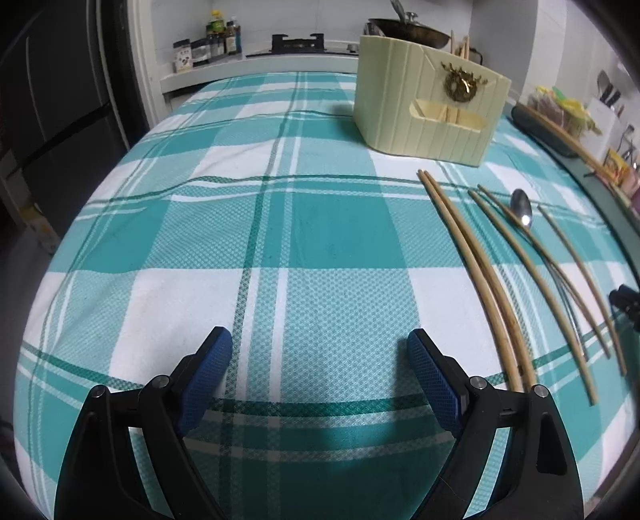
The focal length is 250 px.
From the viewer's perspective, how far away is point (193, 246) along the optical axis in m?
0.15

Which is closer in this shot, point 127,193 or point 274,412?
point 274,412

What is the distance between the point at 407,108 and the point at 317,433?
0.843 feet

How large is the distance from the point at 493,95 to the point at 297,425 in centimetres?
31.9

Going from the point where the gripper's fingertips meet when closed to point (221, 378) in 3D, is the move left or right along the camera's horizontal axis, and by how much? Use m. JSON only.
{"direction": "left", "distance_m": 0.045}

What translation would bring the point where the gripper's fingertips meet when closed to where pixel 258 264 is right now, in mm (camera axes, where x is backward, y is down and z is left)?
(-14, -35, 35)

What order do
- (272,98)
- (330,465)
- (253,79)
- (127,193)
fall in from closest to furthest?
(330,465), (127,193), (272,98), (253,79)

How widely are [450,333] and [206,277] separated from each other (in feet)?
0.47

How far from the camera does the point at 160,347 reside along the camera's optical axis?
0.11 meters

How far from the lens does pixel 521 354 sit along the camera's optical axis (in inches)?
4.11

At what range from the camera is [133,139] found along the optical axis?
53.0 cm

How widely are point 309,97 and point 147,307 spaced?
0.41 meters

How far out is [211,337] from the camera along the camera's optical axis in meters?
0.10

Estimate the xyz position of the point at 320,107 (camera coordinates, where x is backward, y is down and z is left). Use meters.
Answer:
(-0.320, -0.238, -0.004)

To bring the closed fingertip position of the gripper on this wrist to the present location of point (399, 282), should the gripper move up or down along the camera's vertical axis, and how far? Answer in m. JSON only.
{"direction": "up", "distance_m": 0.024}

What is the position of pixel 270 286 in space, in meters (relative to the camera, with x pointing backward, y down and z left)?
(-0.135, 0.012, 0.026)

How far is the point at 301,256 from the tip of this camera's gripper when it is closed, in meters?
0.04

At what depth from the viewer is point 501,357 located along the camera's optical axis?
10.8cm

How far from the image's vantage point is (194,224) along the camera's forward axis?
0.16 m

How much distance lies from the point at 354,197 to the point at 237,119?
234 mm

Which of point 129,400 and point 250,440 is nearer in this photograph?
point 129,400

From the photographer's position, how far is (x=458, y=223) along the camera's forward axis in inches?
6.69

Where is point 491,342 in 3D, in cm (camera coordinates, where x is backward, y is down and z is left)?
(-11.4, 4.6, -10.3)

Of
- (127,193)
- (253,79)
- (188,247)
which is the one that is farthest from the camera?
(253,79)

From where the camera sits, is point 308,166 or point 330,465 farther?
point 308,166

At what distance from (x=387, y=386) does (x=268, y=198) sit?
5.90 inches

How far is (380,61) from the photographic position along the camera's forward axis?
164mm
